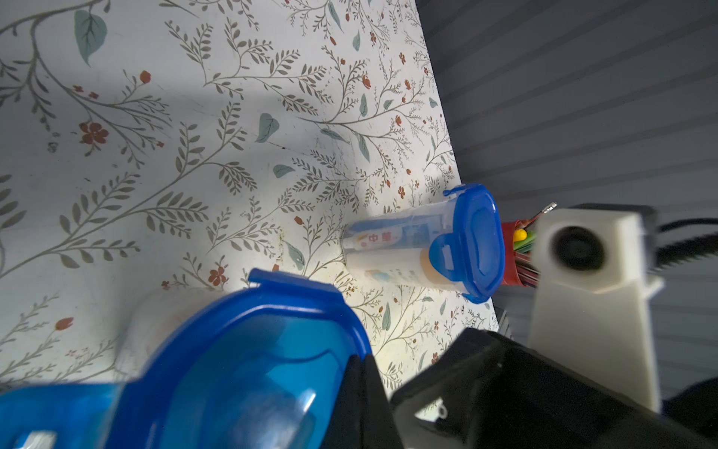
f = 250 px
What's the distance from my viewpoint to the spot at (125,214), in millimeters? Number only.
163
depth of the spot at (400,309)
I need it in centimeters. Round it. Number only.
35
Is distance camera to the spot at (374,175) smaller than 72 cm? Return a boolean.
True
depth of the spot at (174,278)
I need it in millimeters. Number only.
178
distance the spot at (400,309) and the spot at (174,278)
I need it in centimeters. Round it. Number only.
27
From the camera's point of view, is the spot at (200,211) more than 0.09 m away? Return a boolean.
True
